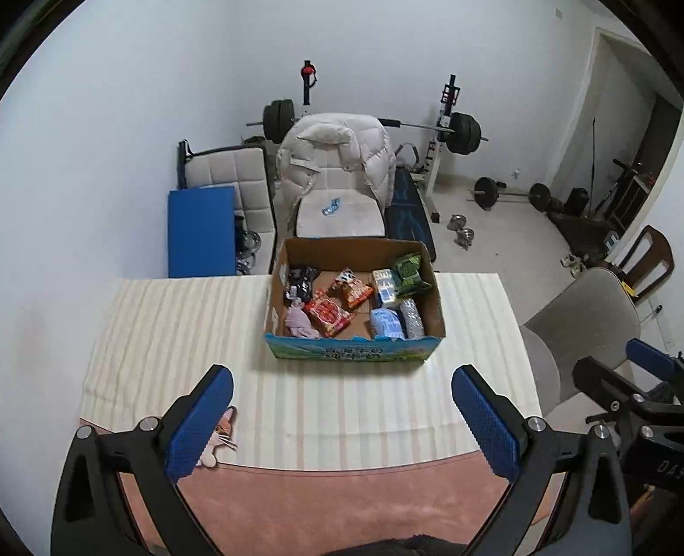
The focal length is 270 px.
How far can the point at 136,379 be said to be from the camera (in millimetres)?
457

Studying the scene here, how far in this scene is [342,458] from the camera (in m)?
0.405

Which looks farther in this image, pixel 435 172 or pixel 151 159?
pixel 435 172

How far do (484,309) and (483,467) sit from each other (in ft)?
1.253

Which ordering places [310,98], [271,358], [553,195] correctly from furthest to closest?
[553,195]
[310,98]
[271,358]

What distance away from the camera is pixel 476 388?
0.086 m

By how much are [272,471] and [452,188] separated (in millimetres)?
2387

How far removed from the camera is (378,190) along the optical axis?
1299 millimetres

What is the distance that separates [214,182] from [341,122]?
0.639m

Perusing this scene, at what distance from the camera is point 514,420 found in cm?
6.5

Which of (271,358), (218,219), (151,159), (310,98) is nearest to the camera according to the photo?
(271,358)

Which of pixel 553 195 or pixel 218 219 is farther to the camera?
pixel 553 195

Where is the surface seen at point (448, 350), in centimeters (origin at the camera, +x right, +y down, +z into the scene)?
(23.4, 15.6, 54.4)

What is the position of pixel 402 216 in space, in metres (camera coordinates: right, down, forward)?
(0.376, -0.388, 1.638)

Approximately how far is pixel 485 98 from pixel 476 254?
4.238ft

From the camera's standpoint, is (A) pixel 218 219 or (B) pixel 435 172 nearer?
(A) pixel 218 219

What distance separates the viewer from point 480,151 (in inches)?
76.45

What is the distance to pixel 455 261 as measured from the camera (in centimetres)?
163.1

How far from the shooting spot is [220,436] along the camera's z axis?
1.356 ft

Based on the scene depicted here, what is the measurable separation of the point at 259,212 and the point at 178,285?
1.833ft

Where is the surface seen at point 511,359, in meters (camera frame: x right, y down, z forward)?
(0.402, 0.190, 0.526)

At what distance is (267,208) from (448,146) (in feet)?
4.411

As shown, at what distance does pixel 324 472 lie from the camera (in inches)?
15.31
